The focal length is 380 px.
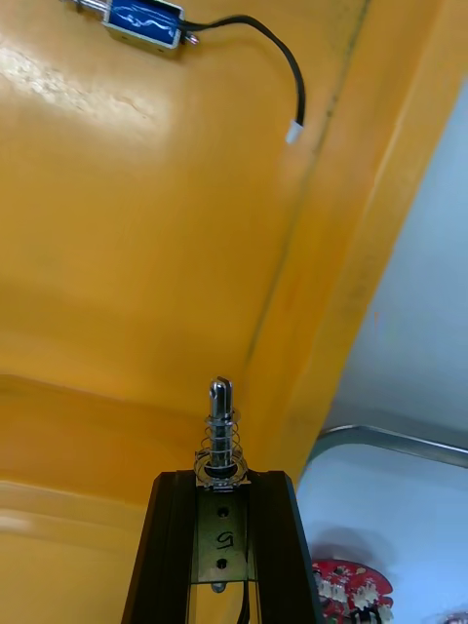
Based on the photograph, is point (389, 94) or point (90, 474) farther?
point (90, 474)

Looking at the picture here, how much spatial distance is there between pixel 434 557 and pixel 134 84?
0.351 meters

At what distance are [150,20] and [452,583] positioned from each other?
0.395 metres

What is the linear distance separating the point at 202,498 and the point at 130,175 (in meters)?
0.144

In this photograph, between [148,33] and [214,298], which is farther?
[214,298]

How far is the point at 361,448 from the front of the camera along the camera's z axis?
23.5cm

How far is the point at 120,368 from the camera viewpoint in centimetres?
21.3

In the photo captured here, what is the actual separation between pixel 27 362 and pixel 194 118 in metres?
0.155

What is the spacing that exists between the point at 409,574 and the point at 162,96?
1.140 ft

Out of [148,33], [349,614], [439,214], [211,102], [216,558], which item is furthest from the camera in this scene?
[349,614]

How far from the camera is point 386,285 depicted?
8.04 inches

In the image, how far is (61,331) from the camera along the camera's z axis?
8.09 inches

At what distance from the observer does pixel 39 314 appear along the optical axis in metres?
0.202

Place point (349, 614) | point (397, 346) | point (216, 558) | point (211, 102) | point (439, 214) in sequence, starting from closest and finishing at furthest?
point (216, 558) < point (211, 102) < point (439, 214) < point (397, 346) < point (349, 614)

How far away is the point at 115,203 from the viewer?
18.5 cm

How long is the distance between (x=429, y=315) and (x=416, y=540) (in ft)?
0.551

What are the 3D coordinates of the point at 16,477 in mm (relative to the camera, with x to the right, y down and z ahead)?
(-87, 73, 158)

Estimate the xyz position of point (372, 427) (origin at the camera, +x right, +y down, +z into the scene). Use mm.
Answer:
(77, 65, 199)

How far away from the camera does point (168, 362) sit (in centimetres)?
21.3

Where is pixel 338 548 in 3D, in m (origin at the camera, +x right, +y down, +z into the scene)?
(0.079, 0.171, 0.263)

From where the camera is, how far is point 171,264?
0.196 meters

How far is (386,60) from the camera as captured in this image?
0.434 feet

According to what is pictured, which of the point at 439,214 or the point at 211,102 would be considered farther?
the point at 439,214
